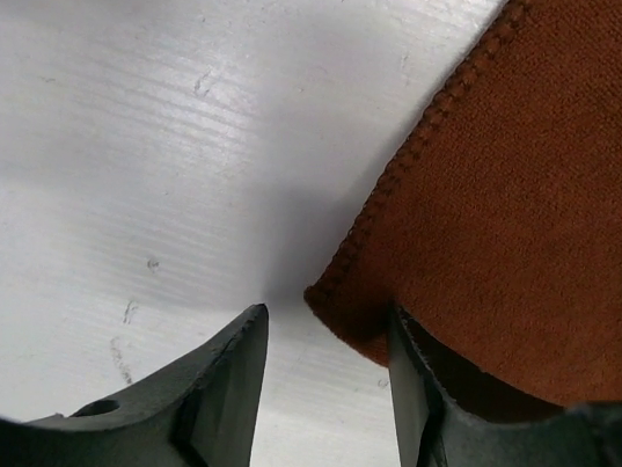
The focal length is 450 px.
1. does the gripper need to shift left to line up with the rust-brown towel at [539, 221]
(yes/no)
No.
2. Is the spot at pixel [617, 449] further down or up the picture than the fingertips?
Down.
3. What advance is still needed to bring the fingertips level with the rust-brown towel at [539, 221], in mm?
Approximately 13 millimetres.
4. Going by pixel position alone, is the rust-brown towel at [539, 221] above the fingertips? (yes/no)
Yes.
